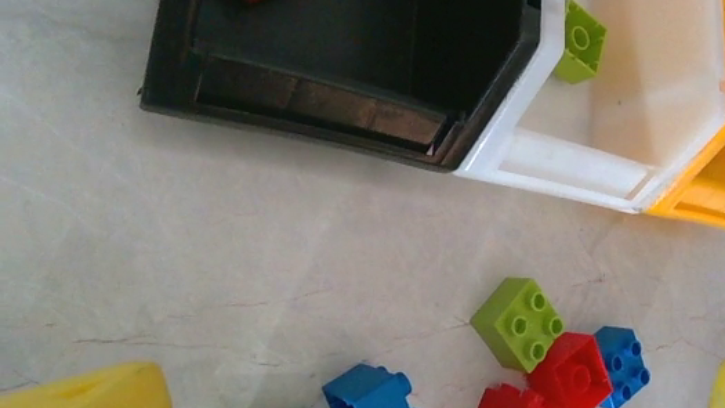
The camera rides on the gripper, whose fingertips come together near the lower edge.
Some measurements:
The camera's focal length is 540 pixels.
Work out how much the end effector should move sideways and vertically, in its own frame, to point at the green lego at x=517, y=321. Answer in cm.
Move 3.8 centimeters to the right and 9.3 centimeters down.
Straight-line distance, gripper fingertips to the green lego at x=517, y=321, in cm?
Around 16.3 centimeters, I'd say.
